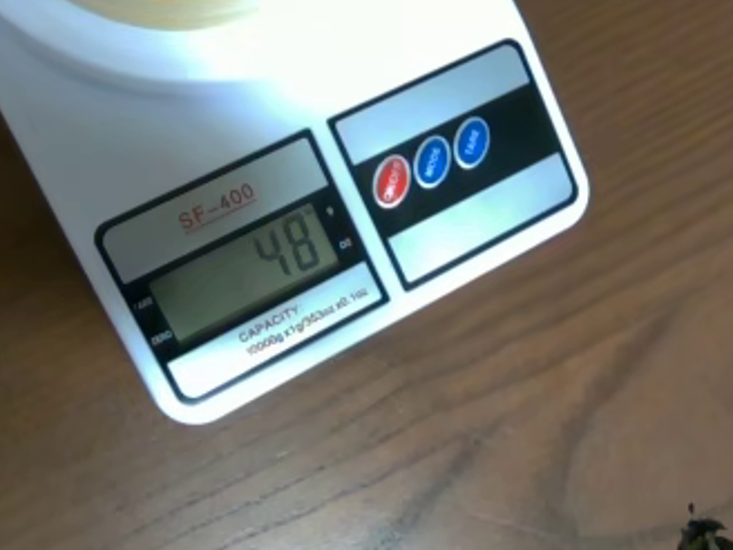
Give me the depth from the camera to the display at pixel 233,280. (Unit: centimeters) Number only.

20

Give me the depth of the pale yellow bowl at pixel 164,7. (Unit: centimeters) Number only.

16

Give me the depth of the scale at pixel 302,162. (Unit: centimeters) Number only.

21

